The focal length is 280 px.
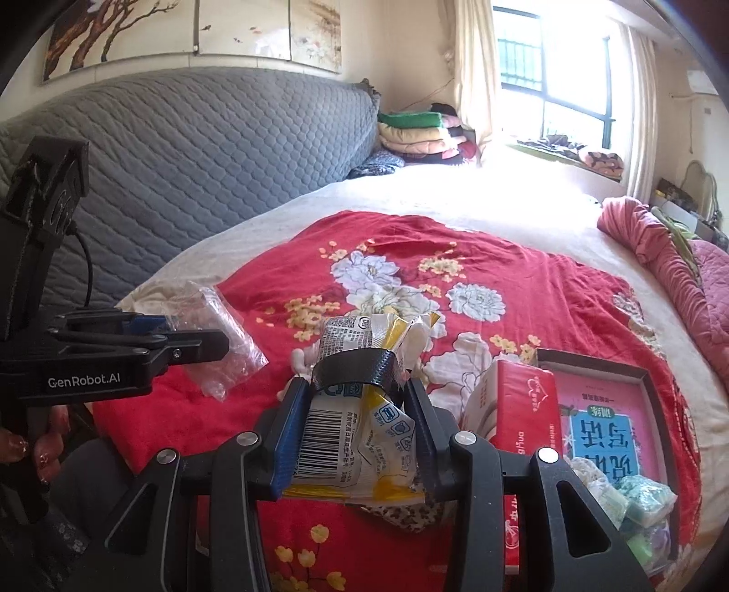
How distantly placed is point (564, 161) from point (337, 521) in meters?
3.241

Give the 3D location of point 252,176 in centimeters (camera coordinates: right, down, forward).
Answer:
(-35.5, -45.2, 81.1)

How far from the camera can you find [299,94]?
926mm

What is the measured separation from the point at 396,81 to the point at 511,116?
1.472 meters

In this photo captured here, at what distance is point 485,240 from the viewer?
61.8 cm

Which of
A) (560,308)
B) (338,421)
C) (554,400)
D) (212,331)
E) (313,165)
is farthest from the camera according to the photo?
(313,165)

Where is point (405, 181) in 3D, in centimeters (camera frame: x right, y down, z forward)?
(21.2, -59.5, 117.6)

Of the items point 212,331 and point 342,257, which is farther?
point 342,257

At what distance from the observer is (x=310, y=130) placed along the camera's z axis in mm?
1038

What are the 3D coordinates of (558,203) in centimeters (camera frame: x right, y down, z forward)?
(99.8, -54.4, 107.3)

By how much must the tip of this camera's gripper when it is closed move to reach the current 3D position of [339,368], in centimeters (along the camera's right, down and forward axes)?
(-0.9, -1.4, -1.8)

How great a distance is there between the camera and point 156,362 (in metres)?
0.100

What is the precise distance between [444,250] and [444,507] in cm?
50.9

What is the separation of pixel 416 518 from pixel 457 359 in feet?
0.680

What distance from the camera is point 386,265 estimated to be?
0.558 metres

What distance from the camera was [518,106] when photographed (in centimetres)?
226.8

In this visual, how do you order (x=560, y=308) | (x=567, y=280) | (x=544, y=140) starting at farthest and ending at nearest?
(x=544, y=140), (x=567, y=280), (x=560, y=308)

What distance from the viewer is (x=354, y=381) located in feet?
0.342

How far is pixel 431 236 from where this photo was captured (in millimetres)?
629

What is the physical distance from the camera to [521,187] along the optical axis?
123.1 cm

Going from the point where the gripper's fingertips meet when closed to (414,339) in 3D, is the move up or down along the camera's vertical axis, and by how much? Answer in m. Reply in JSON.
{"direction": "up", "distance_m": 0.023}

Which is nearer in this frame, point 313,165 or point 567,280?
point 567,280

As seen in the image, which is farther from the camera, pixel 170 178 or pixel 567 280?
pixel 170 178

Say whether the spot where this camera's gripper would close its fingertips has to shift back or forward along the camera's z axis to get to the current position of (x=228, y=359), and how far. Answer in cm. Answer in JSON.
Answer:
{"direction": "forward", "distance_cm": 3.1}

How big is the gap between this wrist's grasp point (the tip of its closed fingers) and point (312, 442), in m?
0.040

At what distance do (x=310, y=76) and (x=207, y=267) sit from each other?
124.2 centimetres

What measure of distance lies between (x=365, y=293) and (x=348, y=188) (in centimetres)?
72.5
